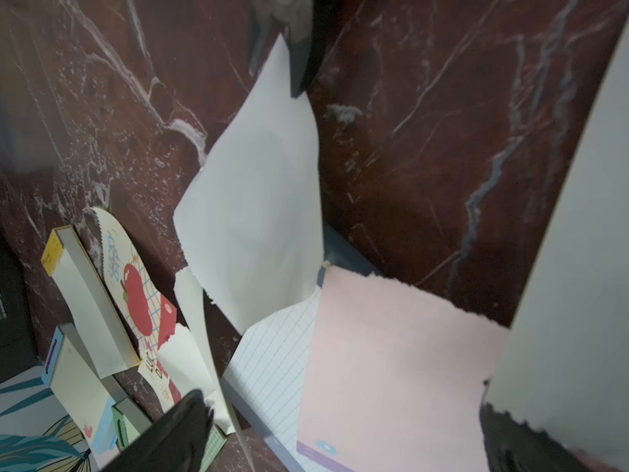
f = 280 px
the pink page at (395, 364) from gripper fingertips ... 2.9 cm
